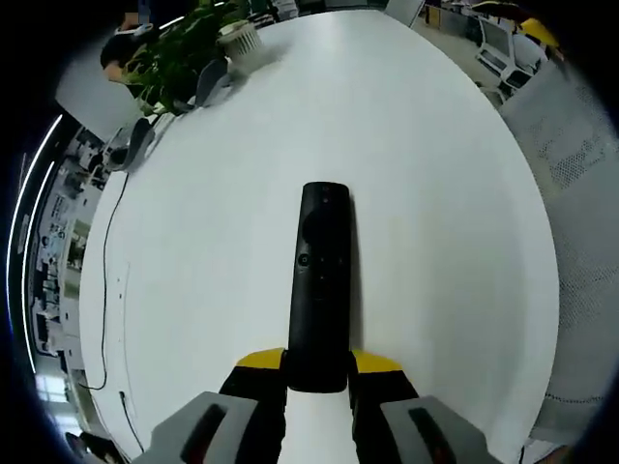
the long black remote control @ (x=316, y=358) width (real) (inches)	1.3
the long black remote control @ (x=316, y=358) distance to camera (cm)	10.4
